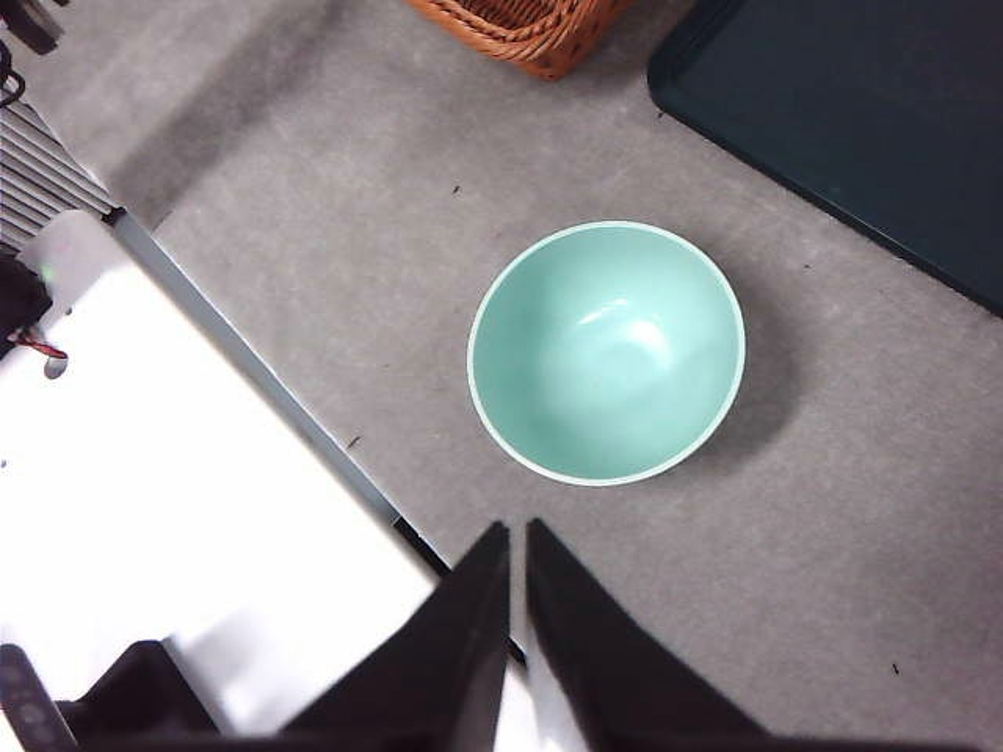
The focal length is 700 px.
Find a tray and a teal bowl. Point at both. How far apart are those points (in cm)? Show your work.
Tray: pixel (853, 132), depth: about 35.2 cm
Teal bowl: pixel (608, 350), depth: about 35.2 cm
Difference across the image: about 16.2 cm
Depth difference = 35.2 - 35.2 = 0.0 cm
Total distance = sqrt(difference across the image^2 + depth difference^2) = sqrt(16.2^2 + 0.0^2) = 16.2 cm
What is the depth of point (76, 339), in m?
0.47
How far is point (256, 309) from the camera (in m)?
0.43
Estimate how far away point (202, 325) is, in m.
0.45
